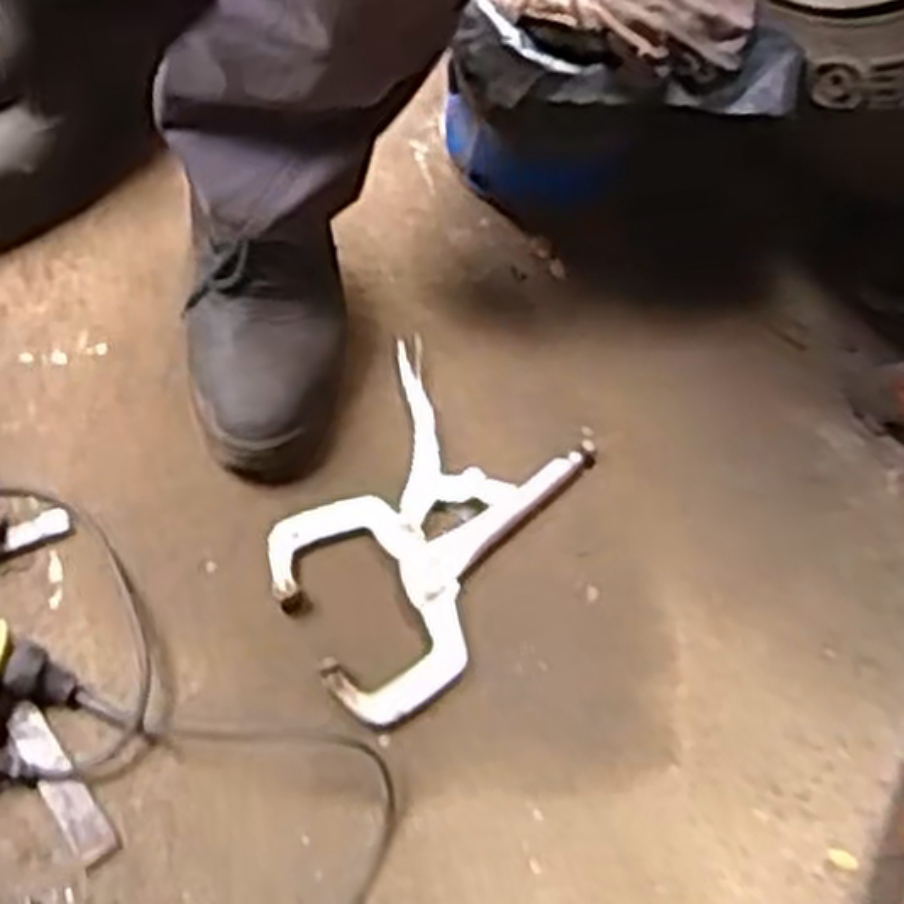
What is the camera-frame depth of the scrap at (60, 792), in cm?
88.6
